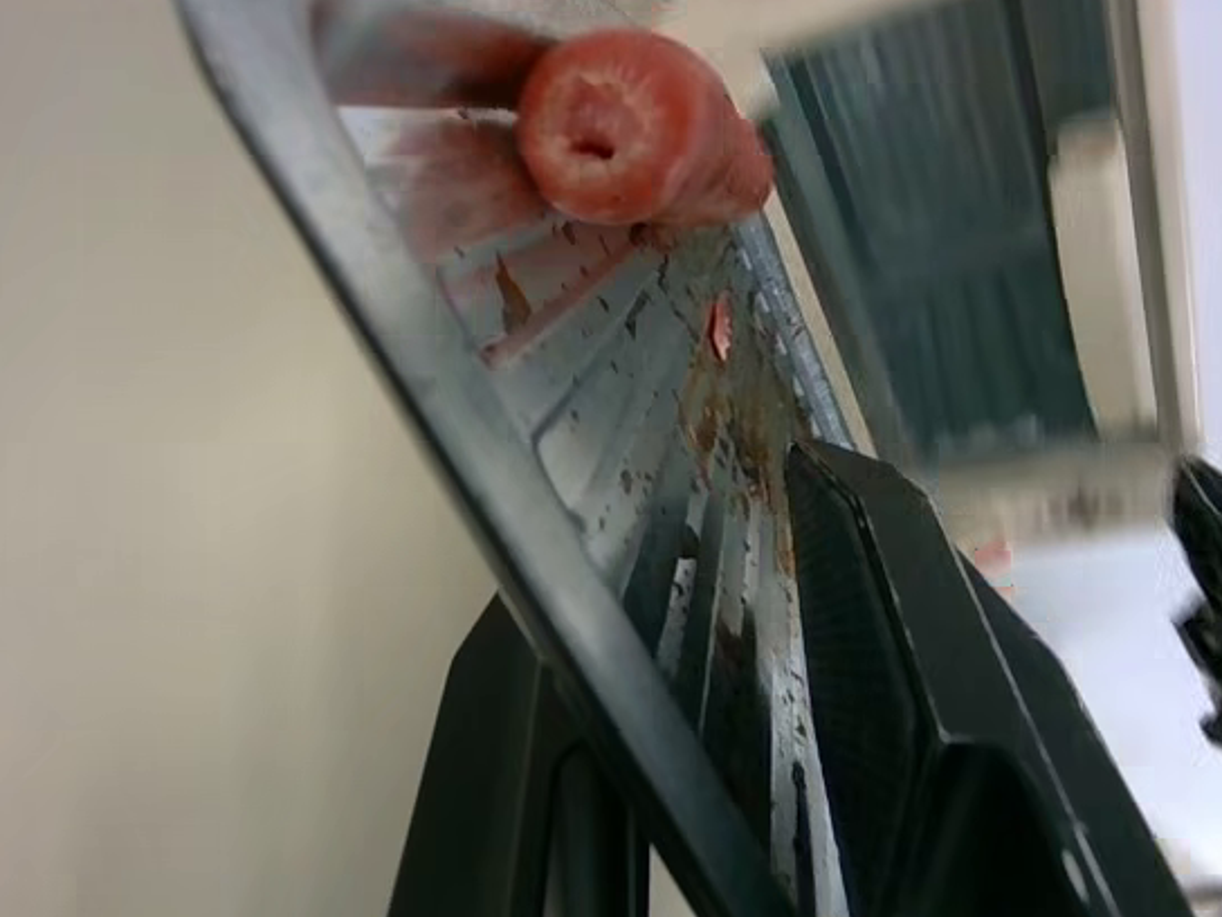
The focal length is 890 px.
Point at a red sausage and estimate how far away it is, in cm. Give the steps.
Location: (634, 135)
Endpoints: (644, 32), (644, 221)
Span in the image = 221 - 32 = 189 px
Physical span ≈ 1.6 cm
Distance from the camera = focal length * physical span / span in the image = 890 * 1.6 / 189 = 7.5 cm
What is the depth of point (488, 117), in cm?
7.8
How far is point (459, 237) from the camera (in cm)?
6.6
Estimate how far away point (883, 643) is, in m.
0.064
